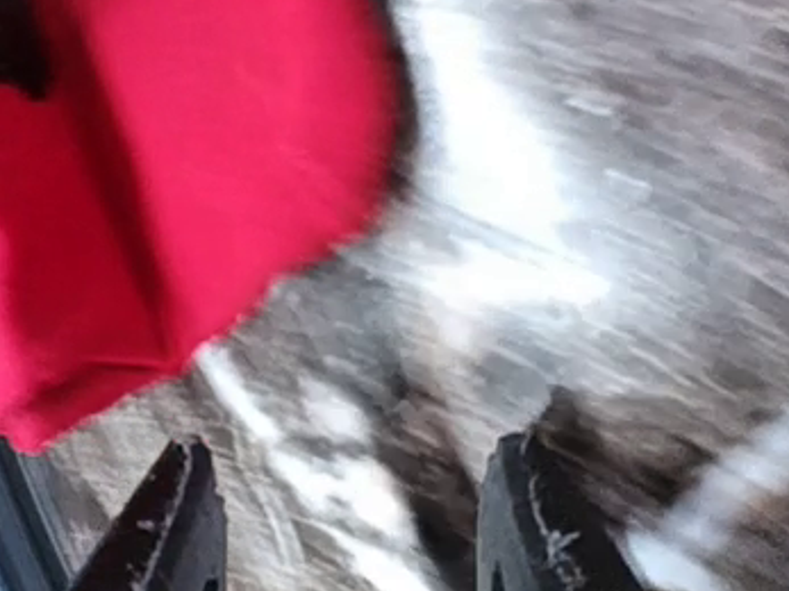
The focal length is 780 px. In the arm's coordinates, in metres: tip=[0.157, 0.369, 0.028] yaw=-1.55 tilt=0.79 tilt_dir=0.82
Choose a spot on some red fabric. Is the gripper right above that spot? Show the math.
Red fabric: at (103, 223)
Where the gripper would land: (451, 428)
Error right in the picture: about -0.059 m
Error up in the picture: about 0.023 m
Picture right, in the arm's axes = (cos(yaw), sin(yaw)) = (cos(-1.55), sin(-1.55)) = (0.021, -1.000)
Picture up, in the arm's axes = (-sin(yaw), cos(yaw)) = (1.000, 0.021)
Move = error right * picture right + error up * picture up = -0.059 * (0.021, -1.000) + 0.023 * (1.000, 0.021) = (0.022, 0.059) m
New position = tip + move = (0.157, 0.369) + (0.022, 0.059) = (0.179, 0.428) m
Length of the move = sqrt(0.022^2 + 0.059^2) = 0.063 m
Lined up (within 0.02 m)? 0.063 >= 0.02, so no
